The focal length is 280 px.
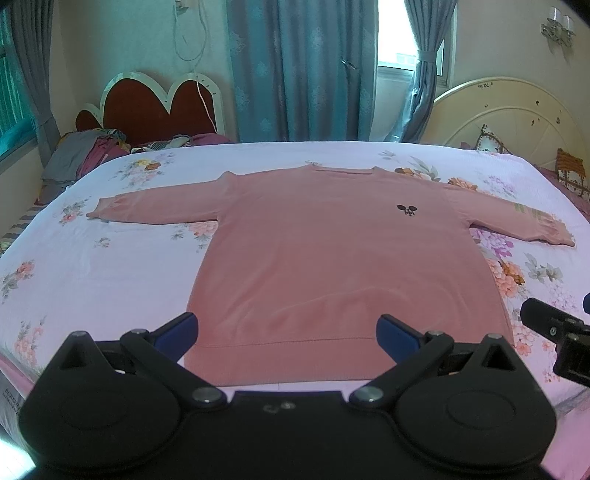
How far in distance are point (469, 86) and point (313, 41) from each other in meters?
0.967

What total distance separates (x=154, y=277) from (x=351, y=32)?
1.495m

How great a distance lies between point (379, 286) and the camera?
1.246 feet

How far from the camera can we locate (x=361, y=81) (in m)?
1.267

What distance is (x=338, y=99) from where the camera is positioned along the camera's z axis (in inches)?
54.57

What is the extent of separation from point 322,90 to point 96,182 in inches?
49.34

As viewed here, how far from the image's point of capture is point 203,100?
1498 millimetres

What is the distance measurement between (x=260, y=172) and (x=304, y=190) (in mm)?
147

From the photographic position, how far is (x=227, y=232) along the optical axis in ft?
1.616

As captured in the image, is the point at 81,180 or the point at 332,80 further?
the point at 332,80

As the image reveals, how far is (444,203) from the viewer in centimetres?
54.5

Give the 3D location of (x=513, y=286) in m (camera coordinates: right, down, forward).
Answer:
(0.387, 0.063, 0.355)

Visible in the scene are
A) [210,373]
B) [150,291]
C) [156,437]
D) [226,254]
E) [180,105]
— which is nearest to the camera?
[156,437]

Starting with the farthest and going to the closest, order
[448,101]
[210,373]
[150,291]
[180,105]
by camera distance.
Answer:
[180,105] > [448,101] > [150,291] > [210,373]

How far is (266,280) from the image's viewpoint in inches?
15.79

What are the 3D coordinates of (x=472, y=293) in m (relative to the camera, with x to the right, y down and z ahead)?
(0.283, 0.067, 0.354)

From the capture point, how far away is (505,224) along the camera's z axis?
1.575ft

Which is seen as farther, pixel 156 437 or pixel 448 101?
pixel 448 101

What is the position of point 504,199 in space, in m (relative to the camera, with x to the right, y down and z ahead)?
(0.576, -0.136, 0.561)

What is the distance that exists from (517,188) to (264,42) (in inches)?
55.33

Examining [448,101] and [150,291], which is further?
[448,101]

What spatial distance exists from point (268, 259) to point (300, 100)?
1335 mm

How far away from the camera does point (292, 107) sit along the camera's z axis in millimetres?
1456
